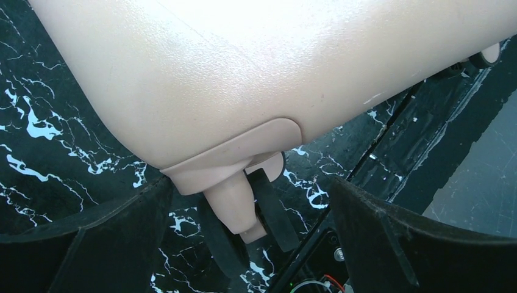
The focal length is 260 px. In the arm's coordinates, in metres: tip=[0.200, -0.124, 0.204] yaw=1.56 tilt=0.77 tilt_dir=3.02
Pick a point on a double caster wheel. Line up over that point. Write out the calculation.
Double caster wheel: at (225, 243)
Going straight down, the gripper lands at: (249, 180)
Offset right in the image ≈ -0.014 m
Offset up in the image ≈ -0.035 m
Image right, in the arm's axes = (cos(yaw), sin(yaw)) = (cos(1.56), sin(1.56)) = (0.011, 1.000)
Image up, in the arm's axes = (-sin(yaw), cos(yaw)) = (-1.000, 0.011)
Move = offset right * image right + offset up * image up = -0.014 * (0.011, 1.000) + (-0.035) * (-1.000, 0.011) = (0.035, -0.014) m
Goal = tip + move = (0.200, -0.124) + (0.035, -0.014) = (0.235, -0.138) m
Length of the move = sqrt(0.035^2 + (-0.014)^2) = 0.038 m
Already lined up (within 0.02 m)? 0.038 >= 0.02, so no
